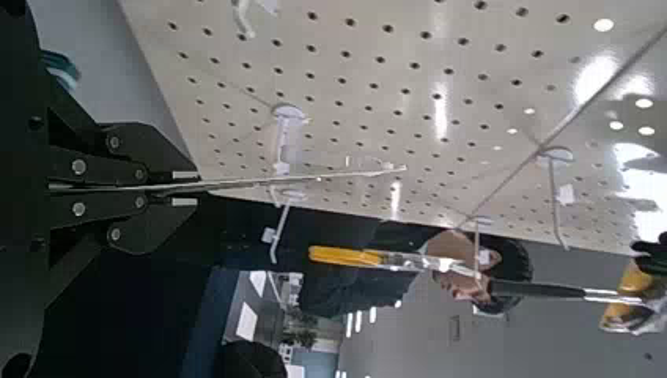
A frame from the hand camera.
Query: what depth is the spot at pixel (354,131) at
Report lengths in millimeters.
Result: 364 mm
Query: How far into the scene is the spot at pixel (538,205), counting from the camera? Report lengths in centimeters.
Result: 44.9 cm
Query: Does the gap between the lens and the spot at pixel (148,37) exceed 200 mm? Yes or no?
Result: yes
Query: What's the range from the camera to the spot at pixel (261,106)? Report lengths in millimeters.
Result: 348 mm
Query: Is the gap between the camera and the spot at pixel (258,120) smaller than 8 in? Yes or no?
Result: no
